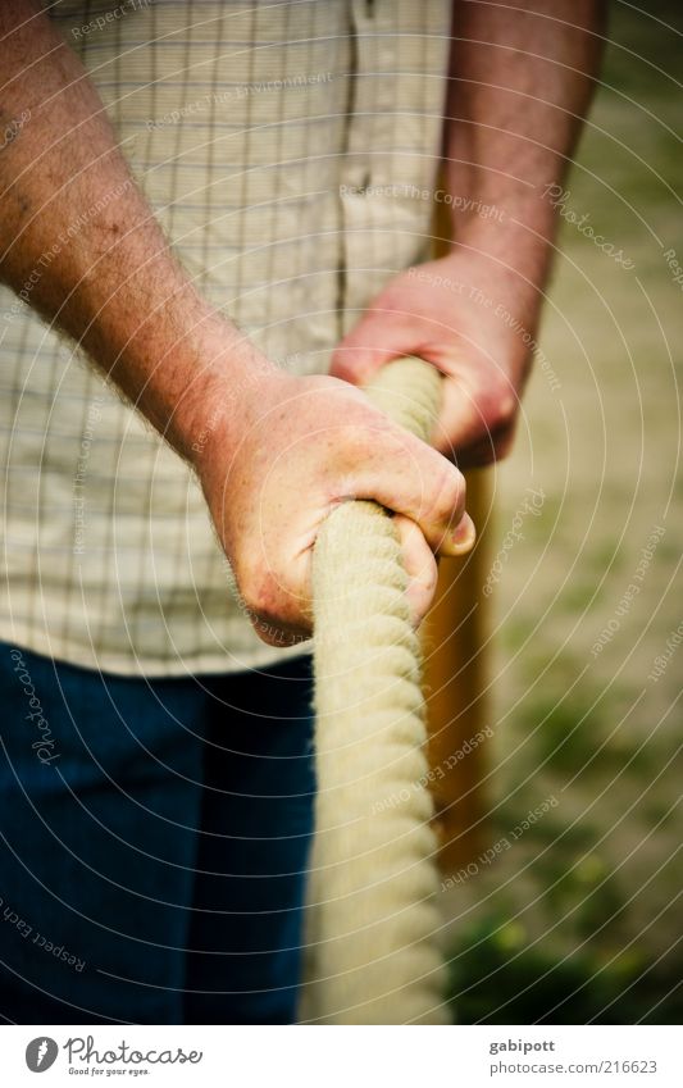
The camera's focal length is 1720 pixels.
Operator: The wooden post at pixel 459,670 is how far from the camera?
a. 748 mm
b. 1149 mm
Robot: b. 1149 mm
